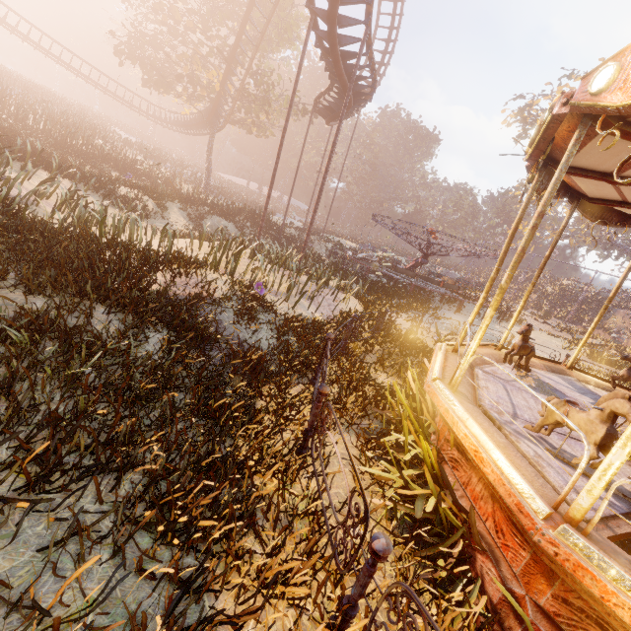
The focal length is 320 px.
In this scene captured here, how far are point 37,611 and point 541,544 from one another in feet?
10.8

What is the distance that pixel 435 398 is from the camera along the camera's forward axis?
4.05m

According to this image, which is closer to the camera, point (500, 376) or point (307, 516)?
point (307, 516)

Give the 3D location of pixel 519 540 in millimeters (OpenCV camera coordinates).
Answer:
(1916, 2120, 2969)

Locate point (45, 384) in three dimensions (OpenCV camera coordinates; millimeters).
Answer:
(-2865, 728, 3352)

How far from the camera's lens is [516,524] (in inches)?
120

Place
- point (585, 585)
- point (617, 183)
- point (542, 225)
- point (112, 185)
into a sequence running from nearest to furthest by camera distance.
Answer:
point (585, 585)
point (617, 183)
point (112, 185)
point (542, 225)

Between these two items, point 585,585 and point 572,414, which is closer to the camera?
point 585,585

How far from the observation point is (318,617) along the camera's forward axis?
2.71 m

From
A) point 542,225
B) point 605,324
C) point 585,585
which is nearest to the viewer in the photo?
point 585,585

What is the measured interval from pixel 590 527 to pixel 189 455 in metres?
3.65

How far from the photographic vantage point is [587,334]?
7.23 m

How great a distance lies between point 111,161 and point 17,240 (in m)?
19.9

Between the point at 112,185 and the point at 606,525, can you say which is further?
the point at 112,185

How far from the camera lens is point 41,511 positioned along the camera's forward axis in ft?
7.69

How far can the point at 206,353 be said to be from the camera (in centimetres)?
602

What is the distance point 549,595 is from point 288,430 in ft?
11.7

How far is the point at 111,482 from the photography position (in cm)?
294

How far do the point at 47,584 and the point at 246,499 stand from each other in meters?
1.68

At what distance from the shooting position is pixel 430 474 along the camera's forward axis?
3830 mm

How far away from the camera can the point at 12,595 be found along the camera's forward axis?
184cm

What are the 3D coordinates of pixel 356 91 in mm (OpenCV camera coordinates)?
(1957, -10731, 15094)

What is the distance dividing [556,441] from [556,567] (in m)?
1.87
